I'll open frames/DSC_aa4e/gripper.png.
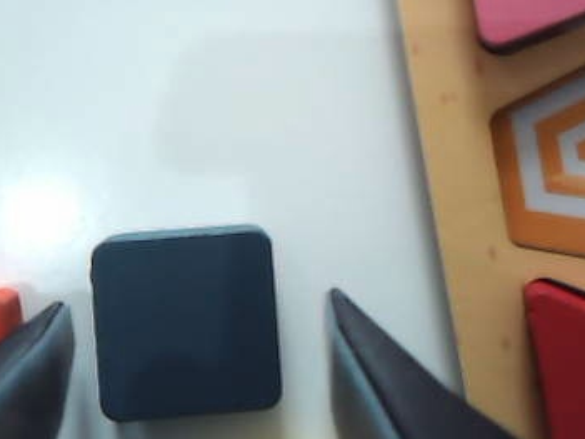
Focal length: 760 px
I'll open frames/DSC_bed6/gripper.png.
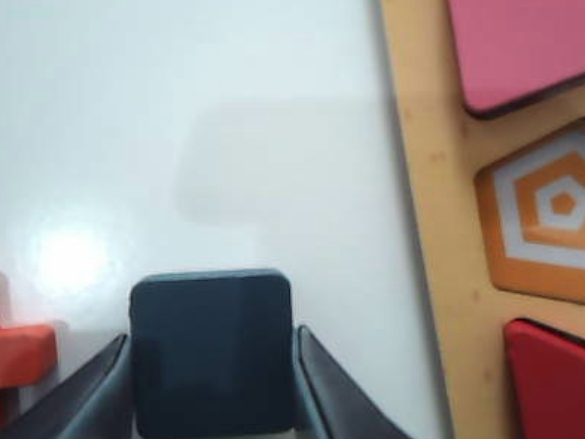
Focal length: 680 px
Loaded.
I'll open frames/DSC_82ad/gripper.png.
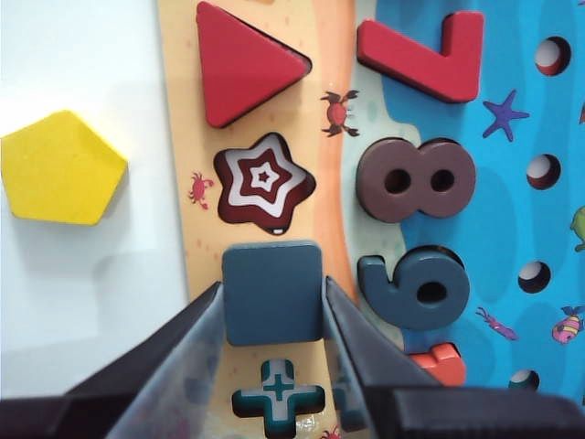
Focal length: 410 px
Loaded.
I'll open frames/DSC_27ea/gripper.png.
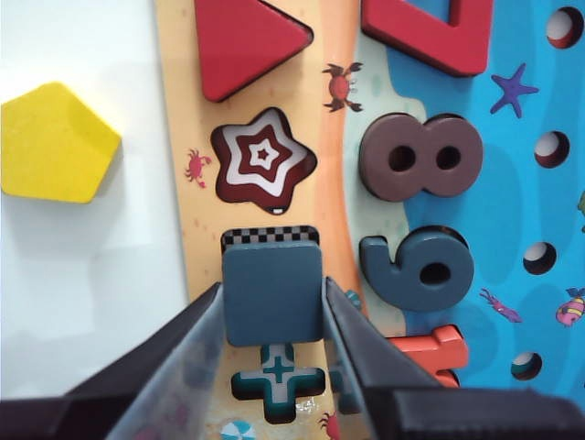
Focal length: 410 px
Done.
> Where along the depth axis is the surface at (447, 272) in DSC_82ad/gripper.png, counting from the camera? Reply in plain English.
It's 14.4 centimeters away.
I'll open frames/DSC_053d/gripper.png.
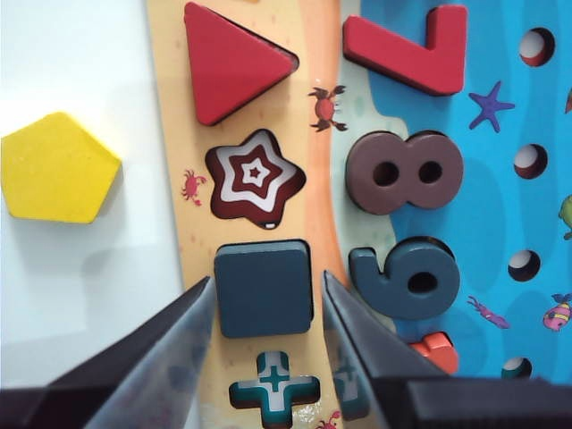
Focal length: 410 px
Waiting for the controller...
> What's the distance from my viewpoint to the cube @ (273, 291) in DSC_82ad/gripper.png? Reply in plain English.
Around 13.4 centimeters.
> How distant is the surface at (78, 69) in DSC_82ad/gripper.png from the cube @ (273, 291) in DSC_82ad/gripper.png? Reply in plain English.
That's roughly 9.1 centimeters.
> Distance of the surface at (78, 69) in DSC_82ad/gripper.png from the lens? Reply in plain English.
Close to 12.9 centimeters.
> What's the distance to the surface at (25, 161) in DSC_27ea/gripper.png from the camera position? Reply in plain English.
About 11.7 centimeters from the camera.
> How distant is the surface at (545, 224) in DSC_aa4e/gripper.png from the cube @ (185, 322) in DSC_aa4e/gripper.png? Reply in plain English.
~6.7 centimeters
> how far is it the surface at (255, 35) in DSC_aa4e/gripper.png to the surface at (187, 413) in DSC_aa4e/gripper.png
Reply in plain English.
I'd say 7.0 centimeters.
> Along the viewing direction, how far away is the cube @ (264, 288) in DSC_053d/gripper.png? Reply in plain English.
Roughly 13.8 centimeters from the viewpoint.
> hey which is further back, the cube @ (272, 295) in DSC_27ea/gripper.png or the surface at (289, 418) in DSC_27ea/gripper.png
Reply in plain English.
The surface at (289, 418) in DSC_27ea/gripper.png is the more distant one.
